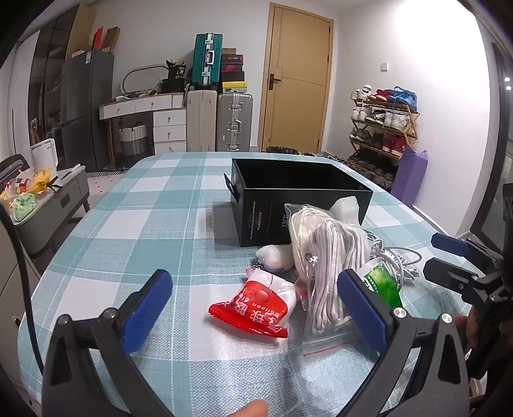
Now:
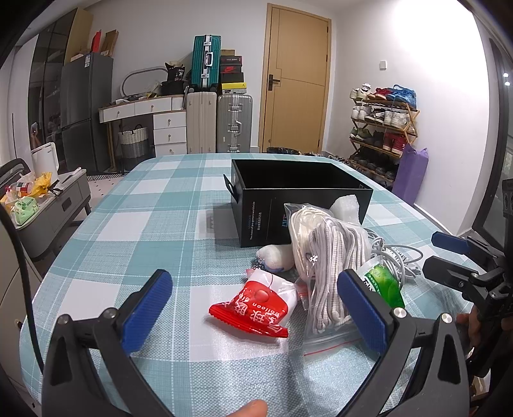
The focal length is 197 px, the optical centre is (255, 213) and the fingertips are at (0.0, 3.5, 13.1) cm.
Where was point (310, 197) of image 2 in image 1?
[311, 198]
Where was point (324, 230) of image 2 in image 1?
[325, 231]
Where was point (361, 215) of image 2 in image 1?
[361, 216]
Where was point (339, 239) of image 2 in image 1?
[339, 240]
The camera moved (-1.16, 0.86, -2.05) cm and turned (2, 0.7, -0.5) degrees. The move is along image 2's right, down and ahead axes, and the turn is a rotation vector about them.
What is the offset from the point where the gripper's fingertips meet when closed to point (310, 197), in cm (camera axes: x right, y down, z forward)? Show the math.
Same point in image 1: (311, 198)
Lens distortion: small
With the camera's turn undone = (311, 198) rotated by (-2, -0.7, 0.5) degrees = (308, 205)
Disparity in y = 205 - 197 = 8 px, too small to triangulate
Depth by eye ~ 21.2 cm
Right of the camera ~ 6.1 cm
Down from the camera ~ -1.8 cm
From the fingertips = (right, down, depth) - fingertips = (6.1, -1.8, 21.2) - (0.0, 3.5, 13.1) = (6.1, -5.3, 8.1) cm
Would closing now pinch that exact spot? no
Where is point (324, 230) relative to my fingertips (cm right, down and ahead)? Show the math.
Same point in image 1: (325, 231)
Lens distortion: small
With the camera's turn undone = (325, 231) rotated by (-2, -0.7, 0.5) degrees = (322, 238)
Disparity in y = 238 - 230 = 8 px, too small to triangulate
Depth by eye ~ 15.3 cm
Right of the camera ~ 5.6 cm
Down from the camera ~ 1.4 cm
From the fingertips = (right, down, depth) - fingertips = (5.6, 1.4, 15.3) - (0.0, 3.5, 13.1) = (5.6, -2.1, 2.2) cm
Would closing now pinch that exact spot? no
